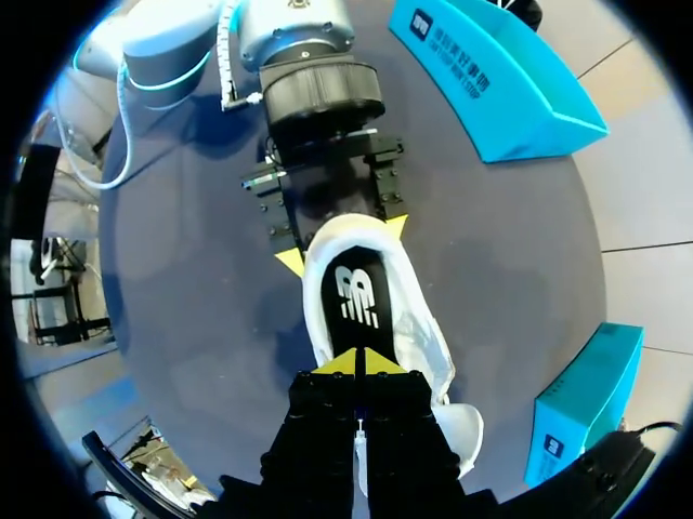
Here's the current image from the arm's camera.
Relative to the camera, the black insole near 357,295 sits at a depth of 0.196 m.
Relative to the camera, the point at 506,294 sits at a depth of 0.262 m.
Relative to the camera, the point at 413,263 sits at a depth of 0.248 m.
Relative to the camera, the point at 484,357 sits at a depth of 0.255 m.
Relative to the camera, the point at 363,282 sits at a depth of 0.196 m.
Relative to the camera, the point at 505,132 sits at a depth of 0.203 m.
The distance between the lens and the point at 263,270 is 0.229 m.
